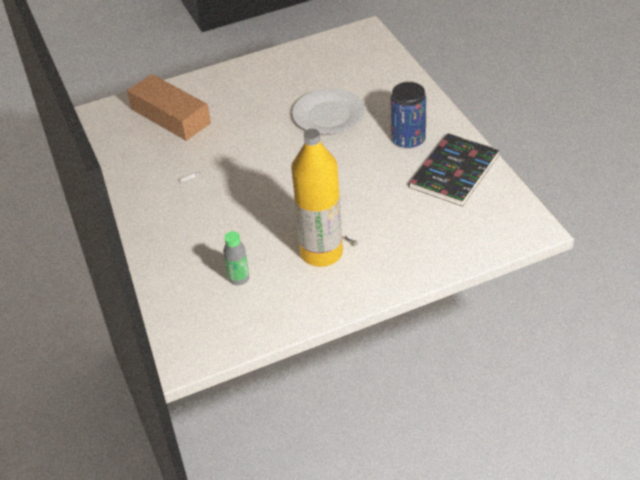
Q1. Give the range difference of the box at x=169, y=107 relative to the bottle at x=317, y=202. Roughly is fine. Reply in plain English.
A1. The distance from the camera to the box at x=169, y=107 minus the distance to the bottle at x=317, y=202 comes out to 43 centimeters.

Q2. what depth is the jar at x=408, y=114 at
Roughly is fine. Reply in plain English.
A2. The distance between the lens and the jar at x=408, y=114 is 227 centimeters.

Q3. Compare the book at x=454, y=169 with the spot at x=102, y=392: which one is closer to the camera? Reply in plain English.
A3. Comparing the book at x=454, y=169 with the spot at x=102, y=392, the nearer to the camera is the book at x=454, y=169.

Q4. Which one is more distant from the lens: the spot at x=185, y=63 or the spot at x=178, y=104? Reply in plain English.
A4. Of the spot at x=185, y=63 and the spot at x=178, y=104, the one with the larger depth is the spot at x=185, y=63.

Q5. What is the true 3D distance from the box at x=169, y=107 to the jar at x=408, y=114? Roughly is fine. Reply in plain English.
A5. Taking depth into account, the box at x=169, y=107 and the jar at x=408, y=114 are 56 centimeters apart.

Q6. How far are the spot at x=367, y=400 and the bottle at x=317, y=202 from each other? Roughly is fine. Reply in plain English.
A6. From the spot at x=367, y=400 to the bottle at x=317, y=202 it is 115 centimeters.

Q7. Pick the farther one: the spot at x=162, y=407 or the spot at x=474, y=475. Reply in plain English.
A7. As for the spot at x=162, y=407 and the spot at x=474, y=475, the farther away is the spot at x=474, y=475.

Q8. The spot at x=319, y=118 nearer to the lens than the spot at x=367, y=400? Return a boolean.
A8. True

